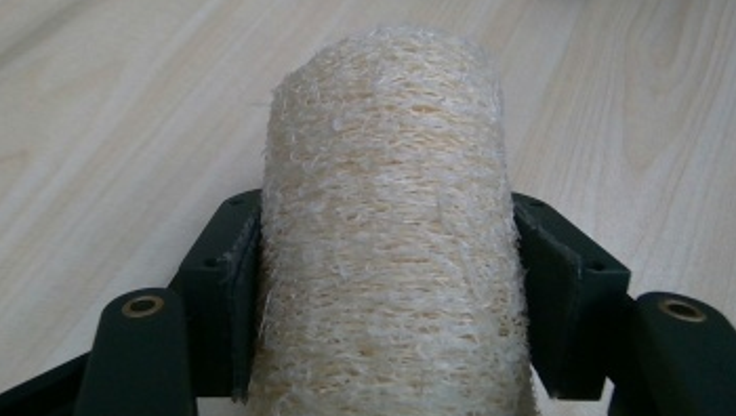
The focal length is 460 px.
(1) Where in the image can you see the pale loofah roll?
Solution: (x=390, y=246)
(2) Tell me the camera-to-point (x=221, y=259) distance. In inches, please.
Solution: 2.6 in.
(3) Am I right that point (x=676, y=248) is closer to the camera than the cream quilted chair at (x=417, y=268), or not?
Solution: Can't see any cream quilted chair.
